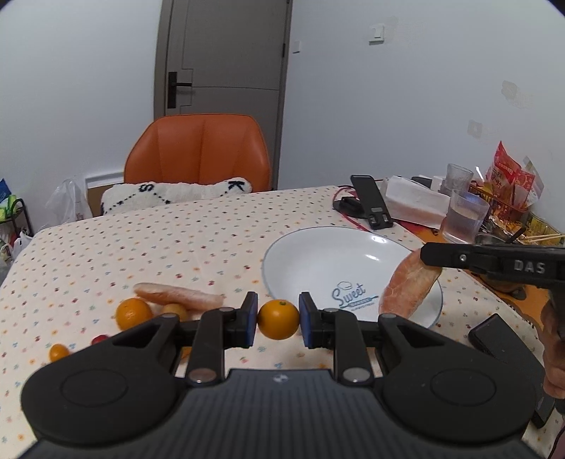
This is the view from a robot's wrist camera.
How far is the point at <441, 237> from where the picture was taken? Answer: Roughly 18 inches.
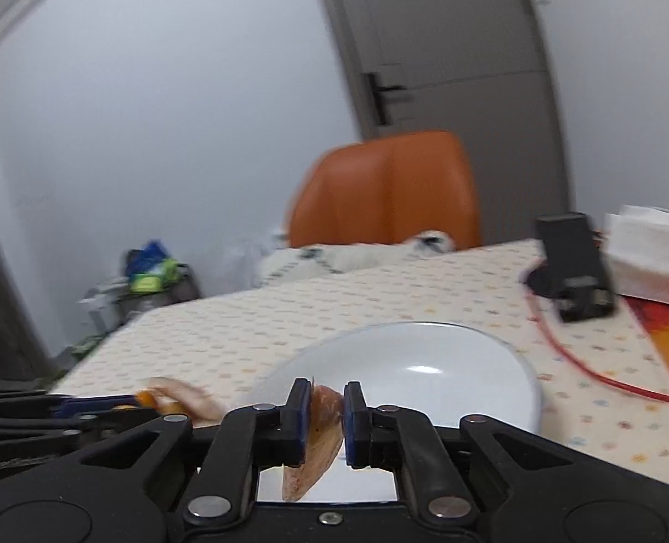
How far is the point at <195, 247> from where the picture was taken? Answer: Roughly 80 inches.
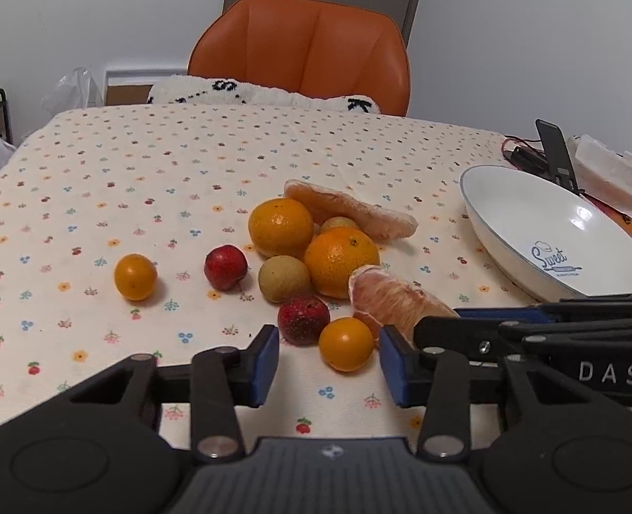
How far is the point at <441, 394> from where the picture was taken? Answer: Roughly 3 inches.
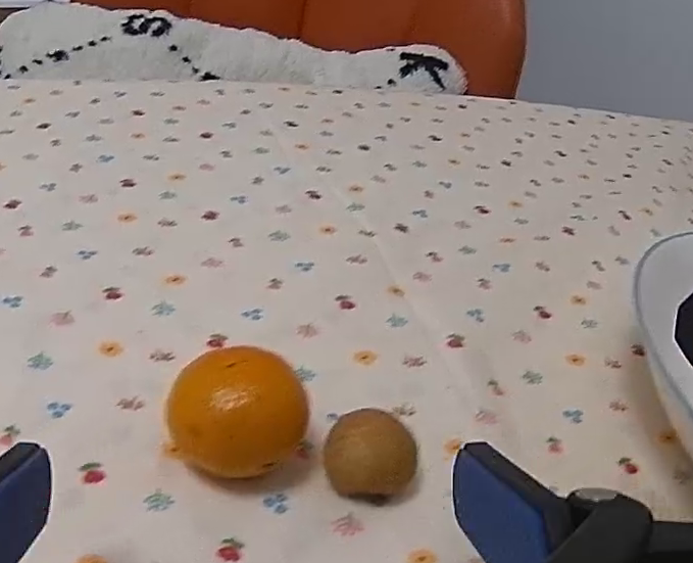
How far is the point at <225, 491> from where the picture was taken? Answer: Roughly 8 inches.
